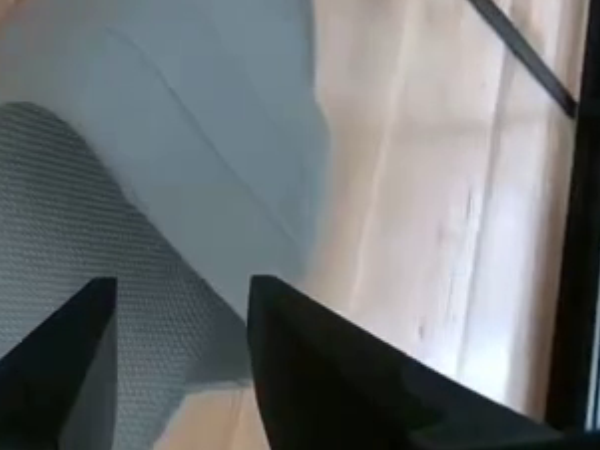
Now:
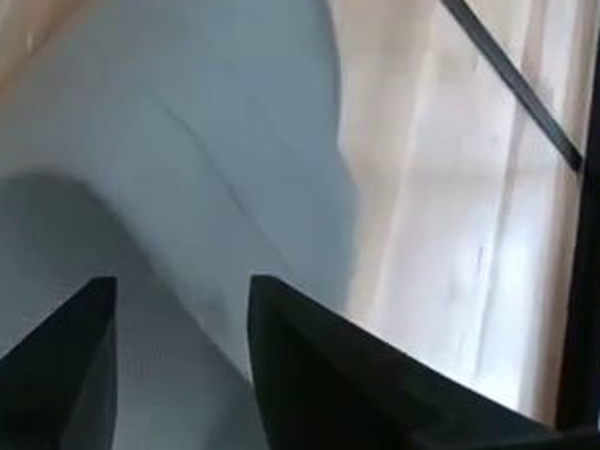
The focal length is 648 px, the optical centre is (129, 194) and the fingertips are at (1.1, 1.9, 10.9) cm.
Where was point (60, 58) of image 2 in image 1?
[41, 7]
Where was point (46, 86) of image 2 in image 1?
[21, 31]
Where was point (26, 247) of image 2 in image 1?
[13, 183]
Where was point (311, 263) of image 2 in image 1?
[285, 198]
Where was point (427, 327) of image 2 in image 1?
[417, 272]
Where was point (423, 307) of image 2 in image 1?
[412, 254]
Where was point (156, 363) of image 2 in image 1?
[139, 291]
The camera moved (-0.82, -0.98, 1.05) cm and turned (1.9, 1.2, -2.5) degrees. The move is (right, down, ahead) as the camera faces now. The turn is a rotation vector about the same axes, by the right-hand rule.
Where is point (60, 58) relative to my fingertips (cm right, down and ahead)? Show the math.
In image 1: (41, 7)
Lens distortion: small
With the camera's turn undone = (41, 7) rotated by (-1.9, -1.2, 2.5) degrees = (36, 26)
Disparity in y = 26 - 58 = -32 px
Pixels from centre = 26 - 194 = -168 px
Depth = (focal length × move down - pixels from centre × move ahead) / disparity = (648 × (-0.98) - (-168) × 1.05) / (-32) = (-635.04 - (-176.4)) / (-32) = -458.64 / (-32) = 14.3 cm
Right of the camera = (x - centre x) × depth / focal length = (60 - 129) × 14.3 / 648 = -1.5 cm
Down from the camera = (y - centre y) × depth / focal length = (58 - 194) × 14.3 / 648 = -3.0 cm
Offset = (right, down, depth) - fingertips = (-1.5, -3.0, 14.3) - (1.1, 1.9, 10.9) = (-2.6, -4.9, 3.4) cm
Between the fingers? no
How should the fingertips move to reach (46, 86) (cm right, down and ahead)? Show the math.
In image 1: (21, 31)
Lens distortion: small
With the camera's turn undone = (21, 31) rotated by (-1.9, -1.2, 2.5) degrees = (15, 48)
Disparity in y = 48 - 86 = -38 px
Pixels from centre = 48 - 194 = -146 px
Depth = (focal length × move down - pixels from centre × move ahead) / disparity = (648 × (-0.98) - (-146) × 1.05) / (-38) = (-635.04 - (-153.3)) / (-38) = -481.74 / (-38) = 12.7 cm
Right of the camera = (x - centre x) × depth / focal length = (46 - 129) × 12.7 / 648 = -1.6 cm
Down from the camera = (y - centre y) × depth / focal length = (86 - 194) × 12.7 / 648 = -2.1 cm
Offset = (right, down, depth) - fingertips = (-1.6, -2.1, 12.7) - (1.1, 1.9, 10.9) = (-2.7, -4.0, 1.8) cm
Between the fingers? no
